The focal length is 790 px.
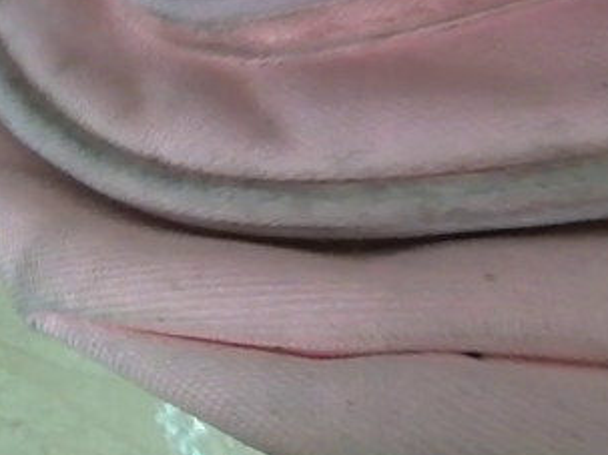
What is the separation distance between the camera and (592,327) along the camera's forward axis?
0.080m

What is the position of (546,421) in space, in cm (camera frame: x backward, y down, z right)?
(-7.2, 1.8, 2.3)

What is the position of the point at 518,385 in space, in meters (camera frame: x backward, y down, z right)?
(-0.076, 0.015, 0.021)

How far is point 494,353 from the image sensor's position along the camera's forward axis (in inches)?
3.20

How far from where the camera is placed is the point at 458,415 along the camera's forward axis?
0.245ft

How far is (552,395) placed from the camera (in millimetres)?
74

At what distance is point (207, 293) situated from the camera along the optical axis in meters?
0.091

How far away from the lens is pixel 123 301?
9.4 centimetres

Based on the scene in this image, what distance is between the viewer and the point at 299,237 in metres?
0.097

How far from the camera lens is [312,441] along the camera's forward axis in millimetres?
79

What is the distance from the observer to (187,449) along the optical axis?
0.673ft

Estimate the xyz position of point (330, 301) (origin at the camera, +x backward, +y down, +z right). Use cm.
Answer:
(-8.8, 0.8, 0.3)
